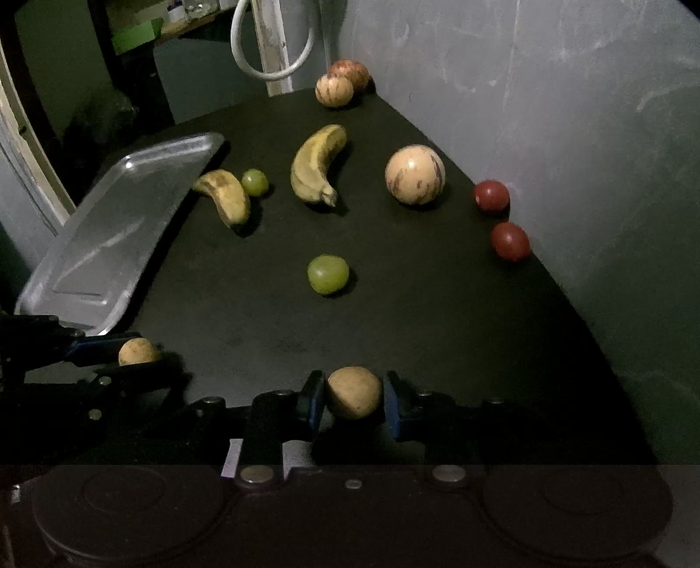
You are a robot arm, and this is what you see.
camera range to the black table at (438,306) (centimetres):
22
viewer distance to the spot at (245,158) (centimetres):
35
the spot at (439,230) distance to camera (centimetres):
26
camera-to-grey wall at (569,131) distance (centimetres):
16
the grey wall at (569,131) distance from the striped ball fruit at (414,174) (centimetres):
13
